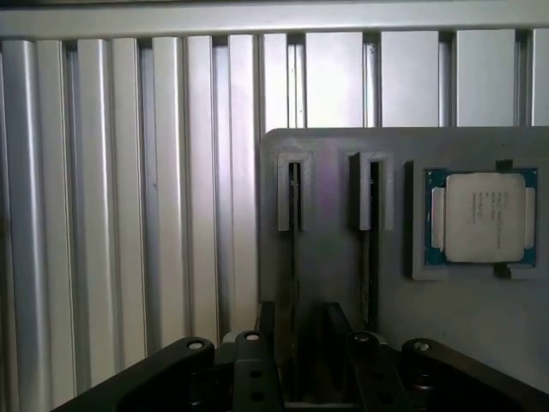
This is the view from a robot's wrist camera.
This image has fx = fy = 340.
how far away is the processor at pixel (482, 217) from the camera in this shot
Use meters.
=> About 0.157 m
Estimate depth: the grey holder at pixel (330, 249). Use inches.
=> About 6.8 in
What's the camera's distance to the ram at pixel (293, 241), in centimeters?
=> About 16.5 cm
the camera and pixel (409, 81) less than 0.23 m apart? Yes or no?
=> Yes
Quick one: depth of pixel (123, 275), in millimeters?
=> About 185 mm
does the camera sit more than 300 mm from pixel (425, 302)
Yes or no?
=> No
